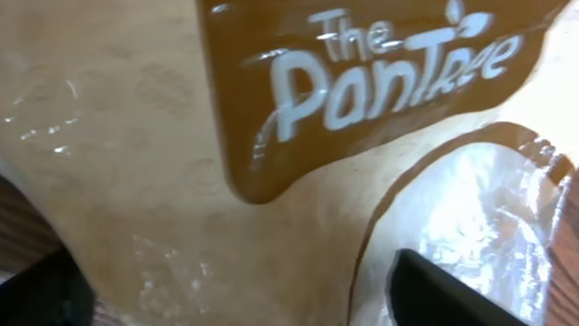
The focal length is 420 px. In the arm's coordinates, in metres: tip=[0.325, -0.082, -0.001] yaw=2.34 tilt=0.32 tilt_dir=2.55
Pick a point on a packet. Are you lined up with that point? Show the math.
Packet: pixel (276, 106)
Where the gripper would land: (232, 268)
Offset right in the picture ≈ 0.009 m
Offset up in the picture ≈ 0.038 m
Picture right, in the arm's axes = (cos(yaw), sin(yaw)) = (cos(2.34), sin(2.34)) = (-0.696, 0.718)
Picture up, in the arm's axes = (-sin(yaw), cos(yaw)) = (-0.718, -0.696)
Move = offset right × picture right + offset up × picture up = 0.009 × (-0.696, 0.718) + 0.038 × (-0.718, -0.696) = (-0.034, -0.020) m
New position = tip + move = (0.325, -0.082) + (-0.034, -0.020) = (0.291, -0.102) m
Length of the move = √((-0.034)² + (-0.020)²) = 0.039 m
Lined up (within 0.02 m)? 0.039 ≥ 0.02, so no
